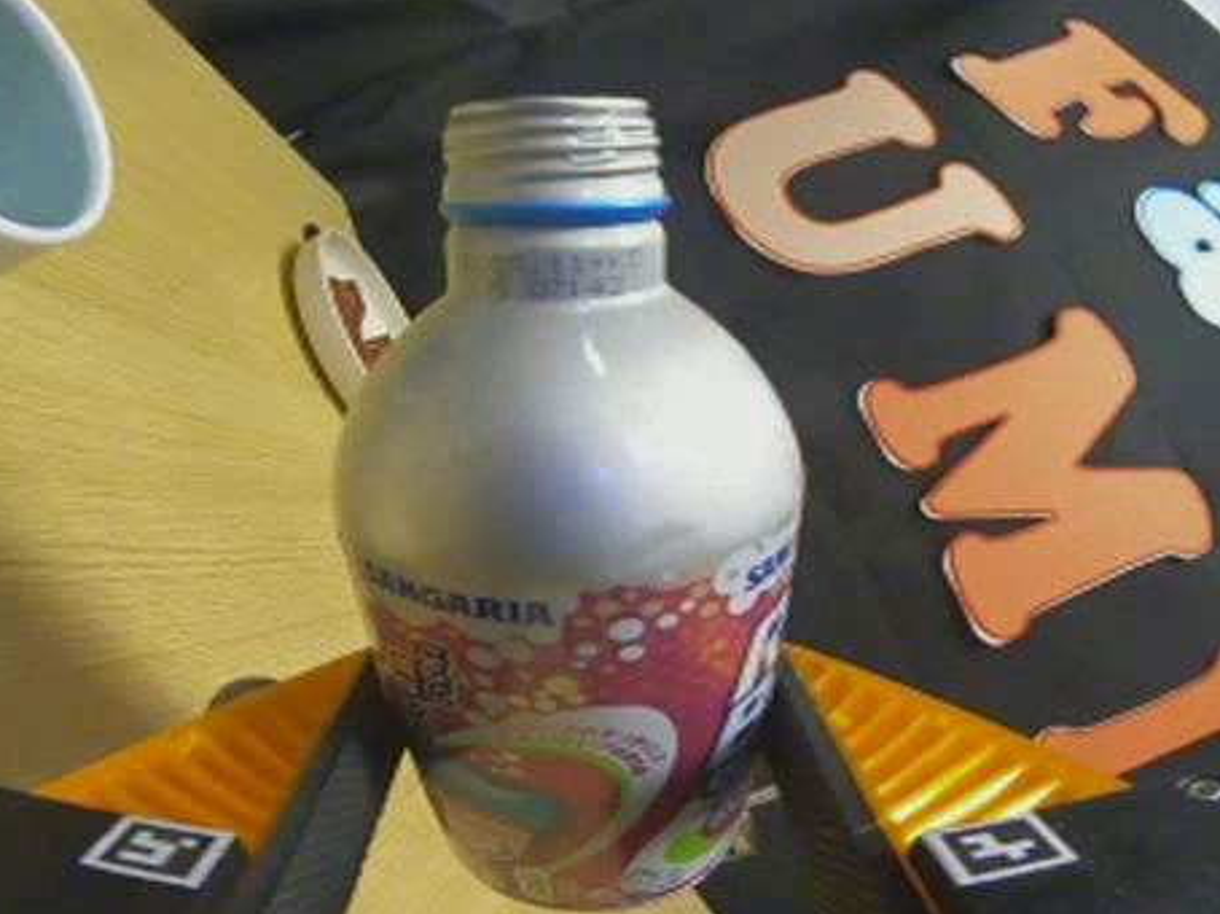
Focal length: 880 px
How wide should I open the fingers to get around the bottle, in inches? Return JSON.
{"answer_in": 2.3}
